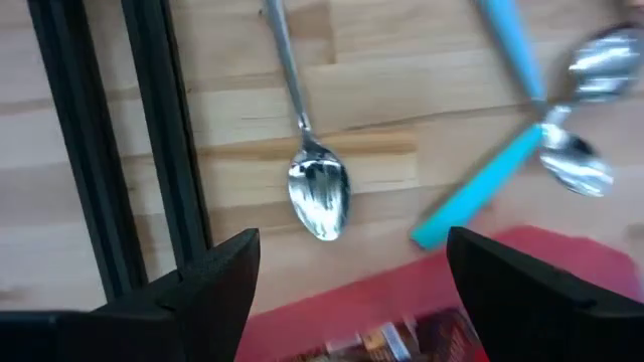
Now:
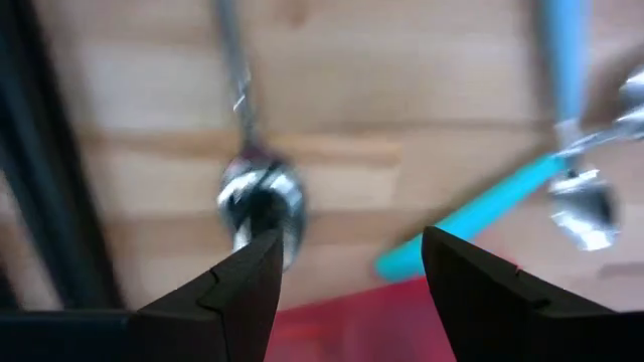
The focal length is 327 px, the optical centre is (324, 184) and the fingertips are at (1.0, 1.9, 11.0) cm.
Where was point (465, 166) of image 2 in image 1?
[469, 147]
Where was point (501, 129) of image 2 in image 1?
[489, 114]
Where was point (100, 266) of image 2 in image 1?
[206, 244]
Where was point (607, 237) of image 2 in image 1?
[601, 181]
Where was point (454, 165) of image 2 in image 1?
[459, 146]
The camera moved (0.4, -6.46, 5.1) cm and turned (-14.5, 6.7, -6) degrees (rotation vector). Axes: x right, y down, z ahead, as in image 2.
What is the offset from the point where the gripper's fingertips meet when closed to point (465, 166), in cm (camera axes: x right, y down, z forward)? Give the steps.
In image 1: (469, 147)
Lens distortion: small
With the camera's turn undone = (469, 147) rotated by (14.5, -6.7, 6) degrees = (439, 77)
Disparity in y = 77 - 166 = -89 px
Pixels from centre = 77 - 184 = -107 px
Depth = (focal length * move down - pixels from centre * move ahead) / disparity = (327 * (-6.46) - (-107) * 5.1) / (-89) = (-2112.42 - (-545.7)) / (-89) = -1566.72 / (-89) = 17.6 cm
Right of the camera = (x - centre x) * depth / focal length = (465 - 324) * 17.6 / 327 = 7.6 cm
Down from the camera = (y - centre y) * depth / focal length = (166 - 184) * 17.6 / 327 = -1.0 cm
Offset = (right, down, depth) - fingertips = (7.6, -1.0, 17.6) - (1.0, 1.9, 11.0) = (6.6, -2.9, 6.6) cm
Between the fingers? no
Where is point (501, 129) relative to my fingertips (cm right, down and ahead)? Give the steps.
In image 1: (489, 114)
Lens distortion: small
With the camera's turn undone = (489, 114) rotated by (14.5, -6.7, 6) degrees = (466, 44)
Disparity in y = 44 - 129 = -85 px
Pixels from centre = 44 - 184 = -140 px
Depth = (focal length * move down - pixels from centre * move ahead) / disparity = (327 * (-6.46) - (-140) * 5.1) / (-85) = (-2112.42 - (-714)) / (-85) = -1398.42 / (-85) = 16.5 cm
Right of the camera = (x - centre x) * depth / focal length = (501 - 324) * 16.5 / 327 = 8.9 cm
Down from the camera = (y - centre y) * depth / focal length = (129 - 184) * 16.5 / 327 = -2.8 cm
Offset = (right, down, depth) - fingertips = (8.9, -2.8, 16.5) - (1.0, 1.9, 11.0) = (7.9, -4.7, 5.5) cm
Between the fingers? no
